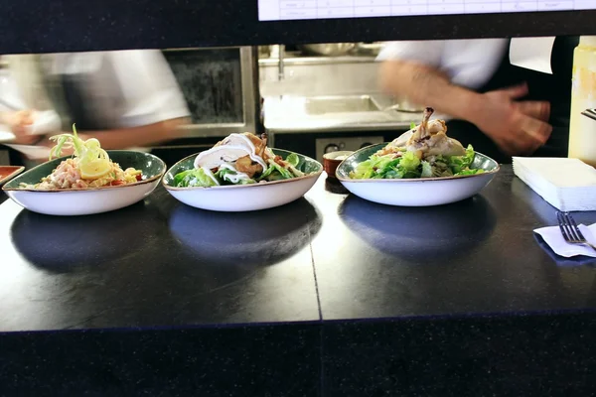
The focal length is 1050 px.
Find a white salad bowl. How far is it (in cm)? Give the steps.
Pixel: (415, 185)
Endpoints: (336, 177), (489, 183)
Span in pixels = √((489 - 336)² + (183 - 177)²) = 153 px
Physical span ≈ 23.0 cm
Distance = focal length × physical span / span in pixels = 1050 × 23.0 / 153 = 157.8 cm
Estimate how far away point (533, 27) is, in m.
1.435
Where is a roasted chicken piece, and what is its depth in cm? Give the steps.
Pixel: (426, 140)
Endpoints: (377, 152), (457, 140)
Span in pixels = √((457 - 377)² + (152 - 140)²) = 81 px
Physical span ≈ 12.4 cm
Distance = focal length × physical span / span in pixels = 1050 × 12.4 / 81 = 160.7 cm
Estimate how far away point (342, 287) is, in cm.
131.9
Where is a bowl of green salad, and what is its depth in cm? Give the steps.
Pixel: (417, 169)
Endpoints: (336, 173), (497, 163)
Span in pixels = √((497 - 336)² + (173 - 163)²) = 161 px
Physical span ≈ 24.7 cm
Distance = focal length × physical span / span in pixels = 1050 × 24.7 / 161 = 161.1 cm
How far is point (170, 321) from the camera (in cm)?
125.6
